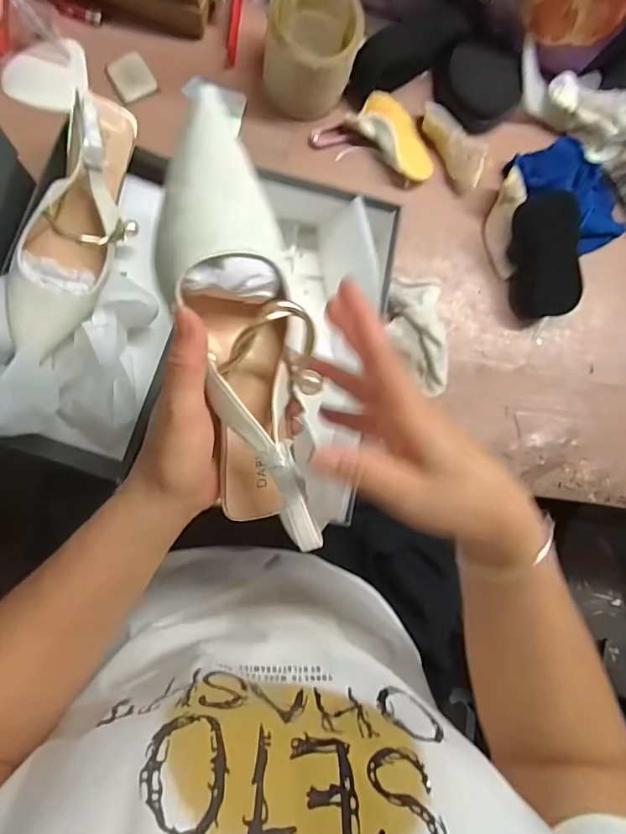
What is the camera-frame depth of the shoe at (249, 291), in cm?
26.5
